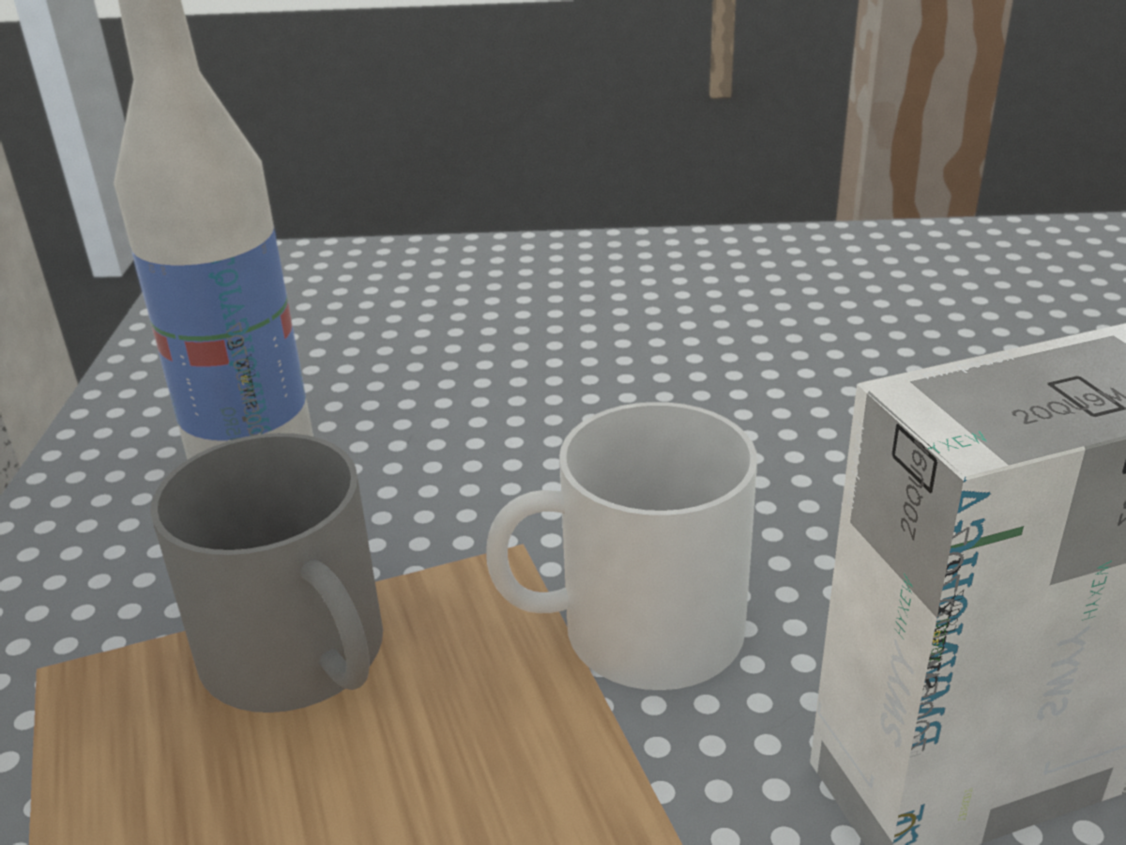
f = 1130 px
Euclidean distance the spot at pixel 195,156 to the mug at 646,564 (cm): 30.4
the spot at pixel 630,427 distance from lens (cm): 54.8
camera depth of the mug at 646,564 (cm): 48.7
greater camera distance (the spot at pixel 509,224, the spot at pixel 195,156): spot at pixel 509,224
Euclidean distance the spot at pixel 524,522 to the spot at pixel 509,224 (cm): 214.1
